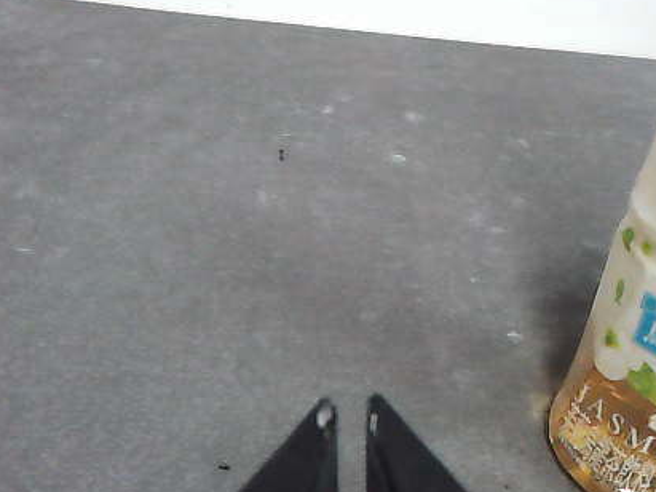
Is the distance from the camera to the spot at pixel x=273, y=270 smaller than the distance from the camera to the spot at pixel x=50, y=85? Answer yes or no.

Yes.

Is the distance from the camera to the spot at pixel x=604, y=317 smaller than the distance from the camera to the spot at pixel x=211, y=123? Answer yes or no.

Yes.

Is the distance from the camera to the spot at pixel x=642, y=90 smaller than the distance from the camera to the spot at pixel x=498, y=449? Answer yes or no.

No.

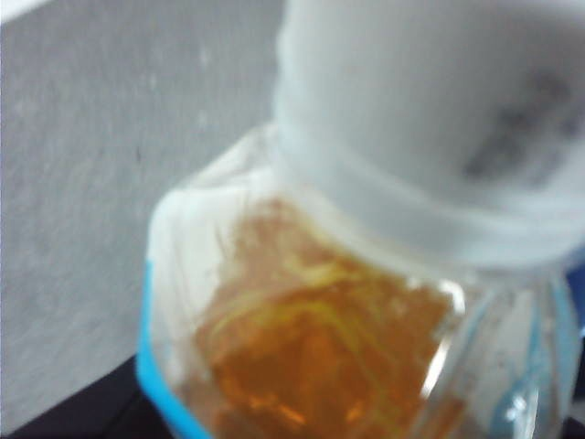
Is the distance from the camera to the spot at pixel x=39, y=221 smaller than the distance from the camera to the spot at pixel x=132, y=347? Answer yes or no.

No.

Is the distance from the camera to the spot at pixel x=202, y=263 smaller than the distance from the camera to the spot at pixel x=442, y=132? Answer yes or no.

Yes.

Is the distance from the camera to the spot at pixel x=156, y=116 smaller than the distance from the camera to the spot at pixel x=453, y=28? Answer yes or no.

No.

